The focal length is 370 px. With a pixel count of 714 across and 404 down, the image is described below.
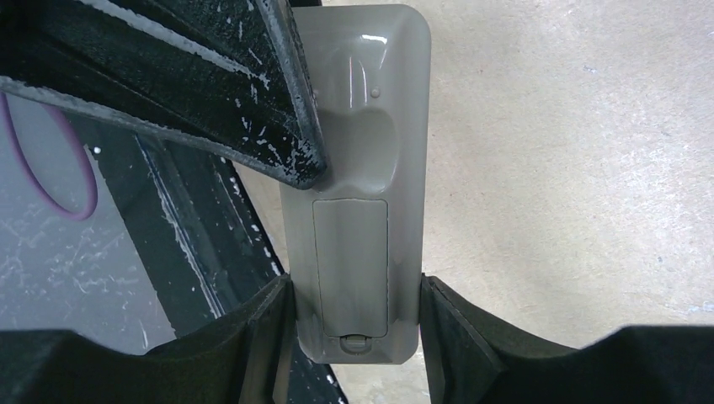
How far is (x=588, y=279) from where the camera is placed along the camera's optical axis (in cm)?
22.2

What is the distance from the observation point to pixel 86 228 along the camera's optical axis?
1.033ft

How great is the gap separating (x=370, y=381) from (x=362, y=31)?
0.798 ft

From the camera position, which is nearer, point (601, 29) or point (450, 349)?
point (450, 349)

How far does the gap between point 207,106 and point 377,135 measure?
4.6 centimetres

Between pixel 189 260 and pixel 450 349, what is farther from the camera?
pixel 189 260

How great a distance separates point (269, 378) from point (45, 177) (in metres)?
0.355

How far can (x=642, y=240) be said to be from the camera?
8.35 inches

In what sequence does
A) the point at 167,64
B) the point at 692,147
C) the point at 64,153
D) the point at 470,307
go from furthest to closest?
the point at 64,153 > the point at 692,147 > the point at 470,307 > the point at 167,64

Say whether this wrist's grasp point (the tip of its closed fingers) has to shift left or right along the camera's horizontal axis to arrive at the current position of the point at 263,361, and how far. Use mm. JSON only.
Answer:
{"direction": "left", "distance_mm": 22}

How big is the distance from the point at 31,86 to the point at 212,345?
0.199 ft

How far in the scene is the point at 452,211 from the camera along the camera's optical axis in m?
0.239

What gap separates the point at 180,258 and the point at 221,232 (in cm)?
4.2

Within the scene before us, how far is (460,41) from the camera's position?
228mm

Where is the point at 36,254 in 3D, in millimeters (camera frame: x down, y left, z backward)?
(44, 301, -333)

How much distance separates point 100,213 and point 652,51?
412mm

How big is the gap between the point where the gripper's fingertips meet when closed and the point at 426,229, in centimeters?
10.7

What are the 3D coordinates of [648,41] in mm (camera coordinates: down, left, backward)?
(-92, -159, -202)

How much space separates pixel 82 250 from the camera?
0.319 meters

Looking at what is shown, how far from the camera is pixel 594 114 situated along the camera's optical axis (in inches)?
8.36

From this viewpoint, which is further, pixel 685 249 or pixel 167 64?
pixel 685 249

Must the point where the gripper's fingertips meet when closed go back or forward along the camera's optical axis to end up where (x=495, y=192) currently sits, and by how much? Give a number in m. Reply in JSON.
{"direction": "forward", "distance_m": 0.083}

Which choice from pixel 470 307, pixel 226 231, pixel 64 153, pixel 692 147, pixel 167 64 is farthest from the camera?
pixel 64 153

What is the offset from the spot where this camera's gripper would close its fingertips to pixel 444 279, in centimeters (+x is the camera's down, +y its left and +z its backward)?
(2.2, -5.6, -9.7)

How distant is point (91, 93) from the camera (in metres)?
0.074

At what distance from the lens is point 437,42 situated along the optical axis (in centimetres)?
23.1

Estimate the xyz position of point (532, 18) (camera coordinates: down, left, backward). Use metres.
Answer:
(-0.112, -0.101, -0.216)
